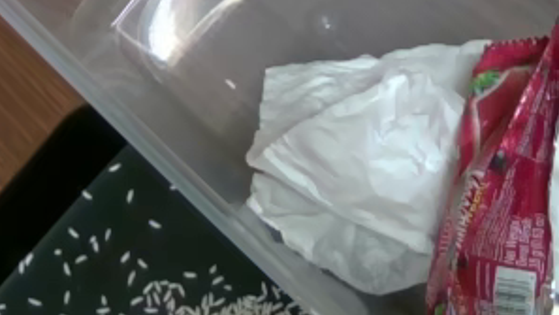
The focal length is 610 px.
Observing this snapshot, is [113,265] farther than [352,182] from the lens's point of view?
Yes

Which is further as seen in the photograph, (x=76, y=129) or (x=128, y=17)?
(x=128, y=17)

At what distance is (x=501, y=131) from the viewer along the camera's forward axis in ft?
0.733

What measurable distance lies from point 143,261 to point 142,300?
0.020 metres

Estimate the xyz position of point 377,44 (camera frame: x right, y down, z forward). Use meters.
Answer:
(0.049, -0.056, 0.306)

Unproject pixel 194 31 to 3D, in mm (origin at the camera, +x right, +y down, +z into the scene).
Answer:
(-42, -63, 325)

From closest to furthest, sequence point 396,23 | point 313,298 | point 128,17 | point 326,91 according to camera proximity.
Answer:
point 313,298 < point 326,91 < point 396,23 < point 128,17

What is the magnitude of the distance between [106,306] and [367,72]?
175 millimetres

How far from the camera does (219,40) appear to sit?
0.322 metres

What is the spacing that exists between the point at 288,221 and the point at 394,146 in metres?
0.051

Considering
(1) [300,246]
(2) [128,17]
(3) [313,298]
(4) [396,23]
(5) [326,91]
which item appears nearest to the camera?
(3) [313,298]

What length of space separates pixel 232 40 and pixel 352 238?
134 mm

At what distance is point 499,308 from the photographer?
22.7 cm

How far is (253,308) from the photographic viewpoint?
298 millimetres

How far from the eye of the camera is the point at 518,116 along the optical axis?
220 mm

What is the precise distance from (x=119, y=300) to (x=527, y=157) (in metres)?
0.209

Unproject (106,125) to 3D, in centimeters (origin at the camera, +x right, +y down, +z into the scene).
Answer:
(-8.2, -1.5, 30.7)

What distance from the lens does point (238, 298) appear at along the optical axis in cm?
30.0

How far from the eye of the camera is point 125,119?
219 mm

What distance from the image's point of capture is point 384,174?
237 mm

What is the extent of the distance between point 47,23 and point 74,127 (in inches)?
1.94

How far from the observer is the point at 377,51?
305 mm

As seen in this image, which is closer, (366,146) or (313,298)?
(313,298)
